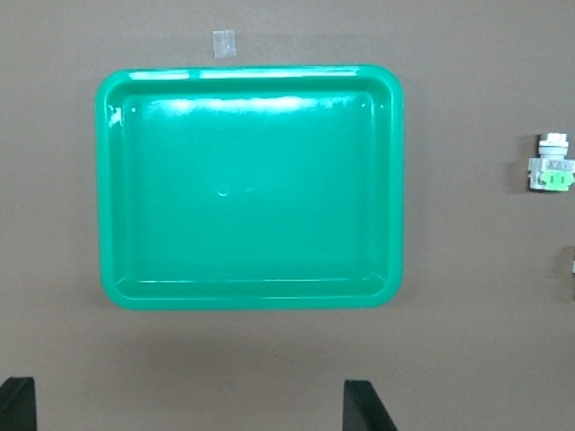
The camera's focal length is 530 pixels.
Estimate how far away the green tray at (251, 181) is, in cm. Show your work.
Physical span ≈ 32.9 cm
Edge pixels: (98, 190), (401, 185)
Span in the image = √((401 − 98)² + (190 − 185)²) = 303 px
Distance = focal length × physical span / span in the image = 530 × 32.9 / 303 = 57.5 cm
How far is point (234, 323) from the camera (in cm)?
61.4
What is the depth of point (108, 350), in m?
0.621
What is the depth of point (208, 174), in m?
0.598
